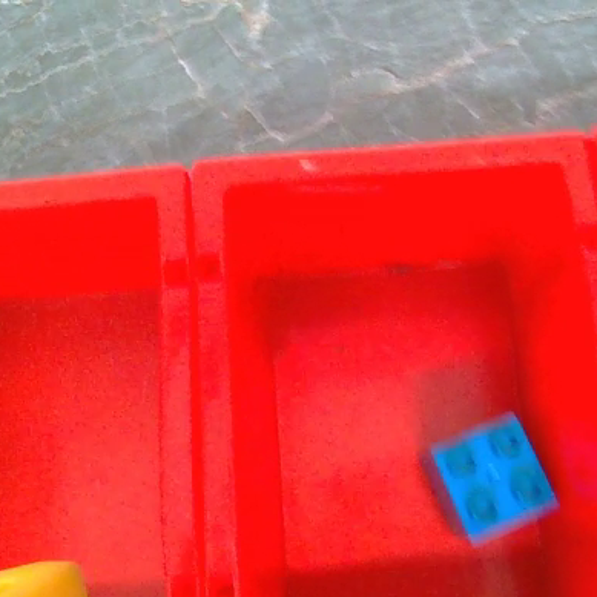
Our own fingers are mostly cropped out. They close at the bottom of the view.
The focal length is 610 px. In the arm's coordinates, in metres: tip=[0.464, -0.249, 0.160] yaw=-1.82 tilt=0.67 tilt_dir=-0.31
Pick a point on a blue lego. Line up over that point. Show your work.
Blue lego: pixel (488, 476)
Going straight down, the gripper lands at: (353, 539)
Error right in the image: about 0.044 m
Error up in the image: about 0.022 m
Image right, in the arm's axes = (cos(yaw), sin(yaw)) = (cos(-1.82), sin(-1.82)) = (-0.247, -0.969)
Image up, in the arm's axes = (-sin(yaw), cos(yaw)) = (0.969, -0.247)
Move = error right * image right + error up * image up = 0.044 * (-0.247, -0.969) + 0.022 * (0.969, -0.247) = (0.010, -0.048) m
Target = tip + move = (0.464, -0.249) + (0.010, -0.048) = (0.474, -0.297) m
Length of the move = sqrt(0.010^2 + (-0.048)^2) = 0.049 m
Lined up before the move (within 0.02 m)? 0.049 >= 0.02, so no
